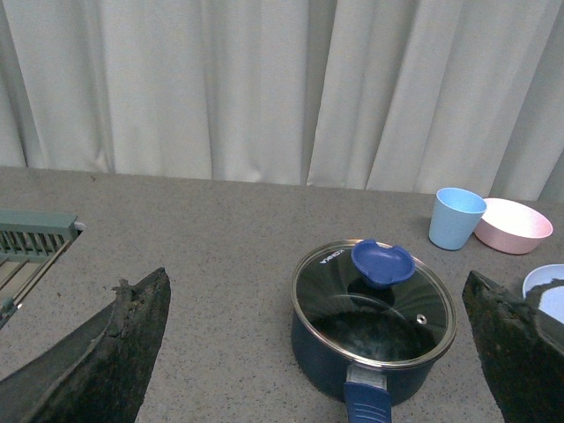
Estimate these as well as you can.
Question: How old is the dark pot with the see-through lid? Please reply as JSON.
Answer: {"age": null, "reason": "The photo can't show how old the pot is."}

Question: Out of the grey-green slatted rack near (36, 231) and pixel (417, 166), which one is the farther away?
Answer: pixel (417, 166)

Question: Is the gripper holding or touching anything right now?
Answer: No, its jaws look open and empty, with nothing between them.

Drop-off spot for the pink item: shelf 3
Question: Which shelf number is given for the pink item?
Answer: Shelf 3

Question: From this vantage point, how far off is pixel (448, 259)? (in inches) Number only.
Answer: 22.2

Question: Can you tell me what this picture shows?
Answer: A dark pot with a glass lid and blue knob sits on a speckled grey-brown surface, with a slatted rack to the left, light blue, pink and white items to the right, and a pale curtain behind.

